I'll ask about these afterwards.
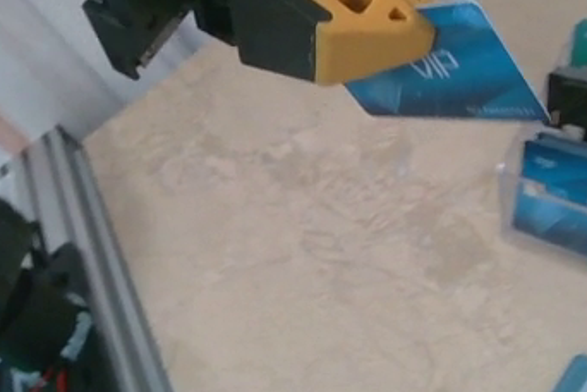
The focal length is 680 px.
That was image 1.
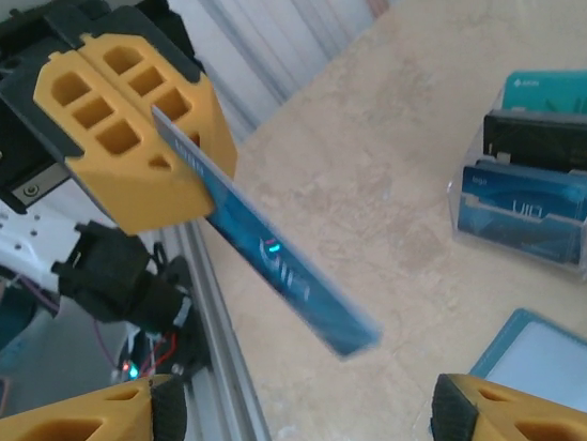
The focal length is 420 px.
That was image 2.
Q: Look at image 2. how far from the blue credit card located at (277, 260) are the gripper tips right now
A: 42 mm
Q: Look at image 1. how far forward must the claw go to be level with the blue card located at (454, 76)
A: 140 mm
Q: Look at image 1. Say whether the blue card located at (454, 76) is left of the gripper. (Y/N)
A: N
